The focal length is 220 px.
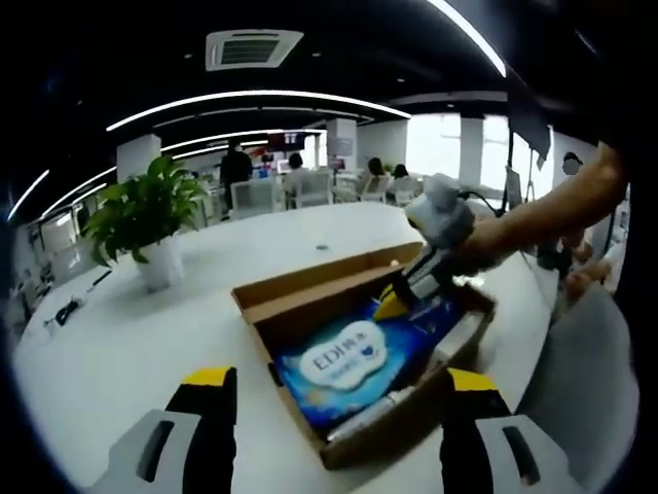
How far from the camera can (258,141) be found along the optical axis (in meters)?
5.330

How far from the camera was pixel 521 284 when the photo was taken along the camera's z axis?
0.450 metres

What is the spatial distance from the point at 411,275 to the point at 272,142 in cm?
333.3

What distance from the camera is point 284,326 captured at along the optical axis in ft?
0.796

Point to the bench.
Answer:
(113, 350)

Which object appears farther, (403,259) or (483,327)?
(403,259)

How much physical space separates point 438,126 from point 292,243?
17.193ft

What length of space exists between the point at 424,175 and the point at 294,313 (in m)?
5.180

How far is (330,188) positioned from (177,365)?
2.737 m

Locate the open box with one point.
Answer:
(319, 292)

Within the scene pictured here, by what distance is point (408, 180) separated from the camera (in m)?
3.285

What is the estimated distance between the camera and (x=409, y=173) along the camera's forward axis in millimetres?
4947

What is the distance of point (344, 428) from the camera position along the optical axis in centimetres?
16.8

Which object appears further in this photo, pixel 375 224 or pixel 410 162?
pixel 410 162

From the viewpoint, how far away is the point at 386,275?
12.56 inches

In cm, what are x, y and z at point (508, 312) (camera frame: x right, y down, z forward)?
(35.6, 8.9, 35.6)

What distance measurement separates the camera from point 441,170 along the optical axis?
4306 millimetres

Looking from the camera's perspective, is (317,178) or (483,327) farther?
(317,178)

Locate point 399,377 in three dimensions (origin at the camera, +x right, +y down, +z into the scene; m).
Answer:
(0.067, 0.121, 0.220)
